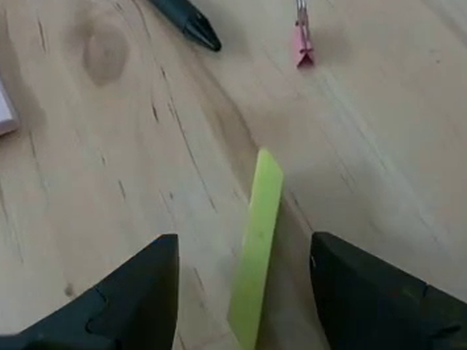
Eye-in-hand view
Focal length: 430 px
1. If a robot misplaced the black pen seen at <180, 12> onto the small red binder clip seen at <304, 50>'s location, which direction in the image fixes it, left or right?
left
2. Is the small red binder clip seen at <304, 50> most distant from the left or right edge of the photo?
left
